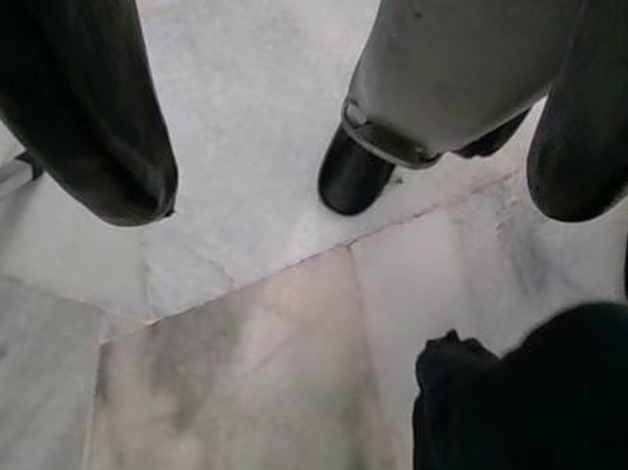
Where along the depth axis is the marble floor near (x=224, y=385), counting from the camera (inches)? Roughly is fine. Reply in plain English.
Relative to the camera, the marble floor near (x=224, y=385) sits at a depth of 24 in.
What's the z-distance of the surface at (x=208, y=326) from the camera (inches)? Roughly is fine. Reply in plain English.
From the viewpoint of this photo, the surface at (x=208, y=326) is 24 in away.
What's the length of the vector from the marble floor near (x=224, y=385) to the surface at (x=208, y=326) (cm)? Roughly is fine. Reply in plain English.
The Euclidean distance from the marble floor near (x=224, y=385) to the surface at (x=208, y=326) measures 6 cm.
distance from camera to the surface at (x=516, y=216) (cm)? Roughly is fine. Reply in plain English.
In this image, the depth of the surface at (x=516, y=216) is roughly 59 cm.
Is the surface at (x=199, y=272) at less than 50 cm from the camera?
No
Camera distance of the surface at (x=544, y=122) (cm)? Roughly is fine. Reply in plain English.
From where the picture was taken, the surface at (x=544, y=122) is about 9 cm away.
